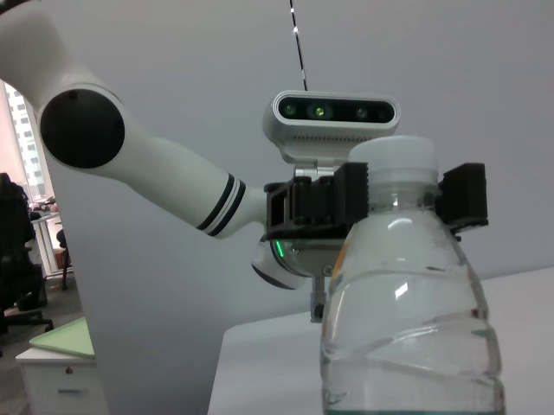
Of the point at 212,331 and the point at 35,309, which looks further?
the point at 35,309

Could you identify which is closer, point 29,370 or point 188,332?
point 188,332

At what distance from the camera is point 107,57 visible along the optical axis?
78.7cm

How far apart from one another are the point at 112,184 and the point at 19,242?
3342 millimetres

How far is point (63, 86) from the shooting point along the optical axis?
1.260 ft

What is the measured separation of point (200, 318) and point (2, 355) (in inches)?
112.92

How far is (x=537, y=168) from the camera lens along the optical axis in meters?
0.827

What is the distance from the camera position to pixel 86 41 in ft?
2.567

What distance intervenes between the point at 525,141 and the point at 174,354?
0.644 m

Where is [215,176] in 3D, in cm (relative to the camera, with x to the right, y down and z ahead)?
(-5.5, -2.6, 42.8)

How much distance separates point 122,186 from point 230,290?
9.17 inches

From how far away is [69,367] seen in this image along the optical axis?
161.8cm

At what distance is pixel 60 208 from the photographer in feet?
2.611

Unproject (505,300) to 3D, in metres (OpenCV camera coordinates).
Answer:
(0.306, 0.126, 0.730)

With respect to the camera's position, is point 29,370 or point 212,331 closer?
point 212,331

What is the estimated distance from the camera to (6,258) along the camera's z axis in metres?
3.620

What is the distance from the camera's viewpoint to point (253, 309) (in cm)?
83.8

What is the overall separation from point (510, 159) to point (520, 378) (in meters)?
0.409

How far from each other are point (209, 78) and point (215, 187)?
1.383 feet

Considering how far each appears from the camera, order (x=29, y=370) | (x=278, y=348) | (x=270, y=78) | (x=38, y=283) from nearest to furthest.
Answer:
(x=278, y=348) → (x=270, y=78) → (x=29, y=370) → (x=38, y=283)

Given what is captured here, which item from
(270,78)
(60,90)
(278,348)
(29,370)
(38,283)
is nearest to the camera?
(60,90)

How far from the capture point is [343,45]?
0.799 meters

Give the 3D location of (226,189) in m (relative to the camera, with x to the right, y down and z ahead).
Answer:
(-0.046, -0.016, 0.428)
